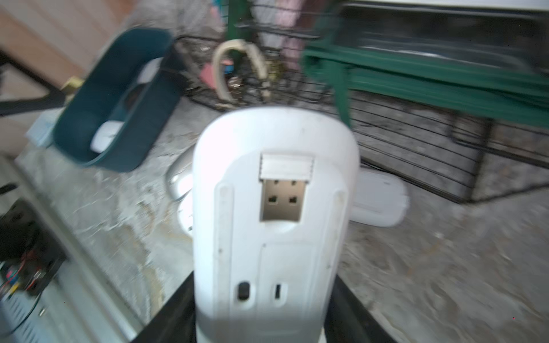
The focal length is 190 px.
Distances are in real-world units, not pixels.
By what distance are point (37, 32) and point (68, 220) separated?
1.470 feet

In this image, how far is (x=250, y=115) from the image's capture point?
1.99 inches

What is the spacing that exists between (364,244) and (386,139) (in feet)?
0.390

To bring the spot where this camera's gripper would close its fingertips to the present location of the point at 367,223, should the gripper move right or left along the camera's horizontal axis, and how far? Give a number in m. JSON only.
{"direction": "right", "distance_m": 0.103}

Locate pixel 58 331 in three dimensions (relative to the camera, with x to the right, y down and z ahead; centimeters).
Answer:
(-29.7, 21.9, 27.6)

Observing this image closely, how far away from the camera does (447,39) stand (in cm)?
12.1

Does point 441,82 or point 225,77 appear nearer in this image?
point 441,82

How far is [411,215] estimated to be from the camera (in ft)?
0.654

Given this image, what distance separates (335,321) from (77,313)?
394mm

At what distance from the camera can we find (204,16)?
426 millimetres

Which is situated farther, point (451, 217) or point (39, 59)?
point (39, 59)

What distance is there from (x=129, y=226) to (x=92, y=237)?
0.076m

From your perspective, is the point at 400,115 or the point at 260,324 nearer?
the point at 260,324

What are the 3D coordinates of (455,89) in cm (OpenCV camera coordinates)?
(12.9, -5.0, 12.9)

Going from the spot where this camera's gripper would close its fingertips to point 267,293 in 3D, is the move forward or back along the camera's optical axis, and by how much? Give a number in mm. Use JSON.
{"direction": "back", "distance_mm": 37}

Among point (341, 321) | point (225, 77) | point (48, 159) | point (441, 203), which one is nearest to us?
point (341, 321)

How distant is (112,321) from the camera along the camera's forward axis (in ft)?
0.849

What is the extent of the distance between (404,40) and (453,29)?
0.026 meters

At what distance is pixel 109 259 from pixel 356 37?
0.403 metres

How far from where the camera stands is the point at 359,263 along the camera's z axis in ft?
0.655

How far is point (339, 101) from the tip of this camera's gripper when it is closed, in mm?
143

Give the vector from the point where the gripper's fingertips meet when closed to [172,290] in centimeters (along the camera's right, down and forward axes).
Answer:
(-12.0, 9.5, 15.3)

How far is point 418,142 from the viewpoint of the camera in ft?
0.718

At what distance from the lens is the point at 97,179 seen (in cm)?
35.8

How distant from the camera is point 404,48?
0.128 metres

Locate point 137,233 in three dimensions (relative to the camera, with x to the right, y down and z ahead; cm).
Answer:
(-19.2, 9.1, 29.2)

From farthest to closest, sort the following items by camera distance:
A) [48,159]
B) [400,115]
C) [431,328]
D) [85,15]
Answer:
[85,15] > [48,159] > [400,115] > [431,328]
